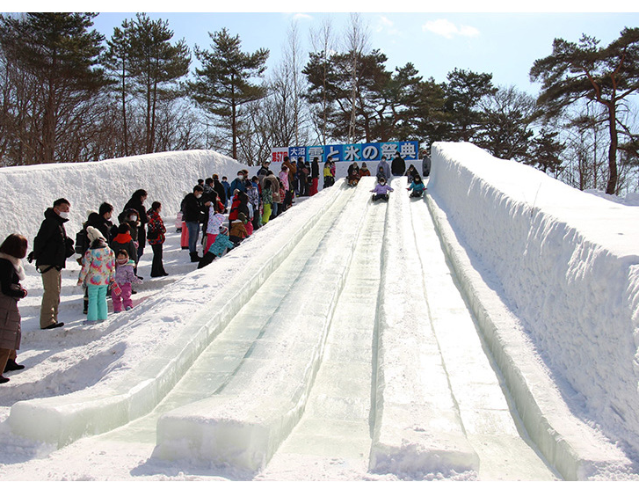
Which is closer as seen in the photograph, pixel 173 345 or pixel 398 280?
pixel 173 345

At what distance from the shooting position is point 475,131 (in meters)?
37.6

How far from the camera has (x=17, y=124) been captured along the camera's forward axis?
27.1m

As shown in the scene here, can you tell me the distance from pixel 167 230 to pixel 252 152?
33.1 meters

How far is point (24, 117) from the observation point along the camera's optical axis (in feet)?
90.1

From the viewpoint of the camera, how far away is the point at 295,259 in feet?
30.7

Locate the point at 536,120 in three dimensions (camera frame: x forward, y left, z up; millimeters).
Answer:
(22940, -9116, 5071)

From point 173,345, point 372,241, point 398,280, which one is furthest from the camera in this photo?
point 372,241

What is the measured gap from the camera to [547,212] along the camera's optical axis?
5670 millimetres

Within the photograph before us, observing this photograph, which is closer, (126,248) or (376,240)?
(126,248)

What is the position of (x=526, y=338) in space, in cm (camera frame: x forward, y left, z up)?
(529, -201, -94)

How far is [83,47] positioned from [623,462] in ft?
96.5

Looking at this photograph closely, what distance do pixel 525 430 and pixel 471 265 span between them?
12.6 feet

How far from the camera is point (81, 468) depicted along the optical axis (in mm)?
3227

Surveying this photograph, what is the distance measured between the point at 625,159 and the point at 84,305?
2063 cm

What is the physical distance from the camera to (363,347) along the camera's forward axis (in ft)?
20.1

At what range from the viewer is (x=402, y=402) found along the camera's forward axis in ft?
14.5

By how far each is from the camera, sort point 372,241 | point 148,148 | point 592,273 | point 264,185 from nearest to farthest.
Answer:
point 592,273 < point 372,241 < point 264,185 < point 148,148

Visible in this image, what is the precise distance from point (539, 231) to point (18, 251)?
18.0 ft

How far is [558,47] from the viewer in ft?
73.6

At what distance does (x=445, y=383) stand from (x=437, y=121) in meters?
32.7

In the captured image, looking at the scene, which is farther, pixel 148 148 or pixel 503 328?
pixel 148 148

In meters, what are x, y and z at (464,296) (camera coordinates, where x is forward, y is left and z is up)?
(7.42, -1.98, -0.76)
